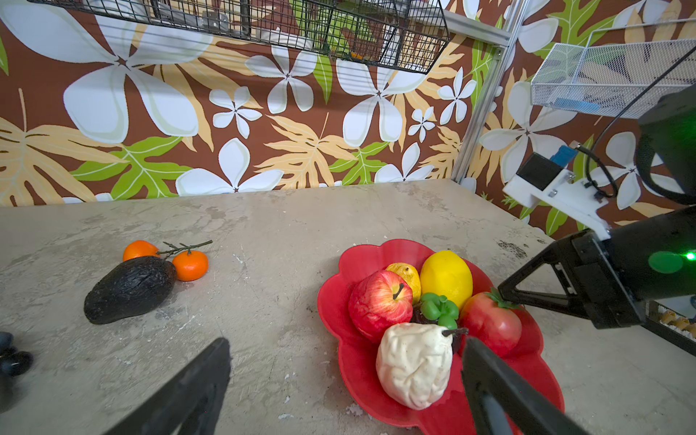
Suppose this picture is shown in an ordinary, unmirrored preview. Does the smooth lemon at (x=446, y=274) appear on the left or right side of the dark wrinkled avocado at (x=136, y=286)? right
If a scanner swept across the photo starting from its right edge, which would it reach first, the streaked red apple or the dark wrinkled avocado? the streaked red apple
